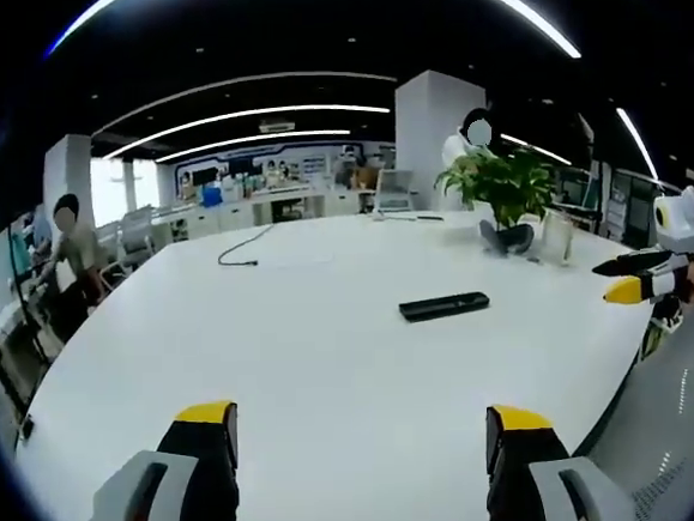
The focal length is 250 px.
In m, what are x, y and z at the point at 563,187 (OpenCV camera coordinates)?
(5.021, -1.908, 4.178)

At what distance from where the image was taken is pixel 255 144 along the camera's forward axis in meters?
5.219

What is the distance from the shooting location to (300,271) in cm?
55.6

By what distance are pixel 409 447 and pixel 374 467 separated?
0.115 ft

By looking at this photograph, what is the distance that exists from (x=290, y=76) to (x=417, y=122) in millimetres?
2045

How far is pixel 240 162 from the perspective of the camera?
4857 mm

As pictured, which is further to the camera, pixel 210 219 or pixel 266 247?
pixel 210 219

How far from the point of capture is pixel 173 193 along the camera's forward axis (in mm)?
5005

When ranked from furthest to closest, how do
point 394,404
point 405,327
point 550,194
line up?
point 550,194
point 405,327
point 394,404

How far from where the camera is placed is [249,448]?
16.6cm

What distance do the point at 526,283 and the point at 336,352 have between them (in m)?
0.426

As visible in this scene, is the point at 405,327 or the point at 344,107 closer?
the point at 405,327

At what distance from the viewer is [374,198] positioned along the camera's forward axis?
2772mm

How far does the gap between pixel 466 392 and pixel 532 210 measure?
25.11 inches

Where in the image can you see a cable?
[253,262]

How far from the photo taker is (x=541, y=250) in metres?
0.582

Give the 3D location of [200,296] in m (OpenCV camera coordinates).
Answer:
(-0.304, 0.067, 0.459)

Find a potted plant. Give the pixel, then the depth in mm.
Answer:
[505, 195], 619 mm

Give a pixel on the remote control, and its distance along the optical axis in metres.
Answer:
(444,306), 0.358 metres

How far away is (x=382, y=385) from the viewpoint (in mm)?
238
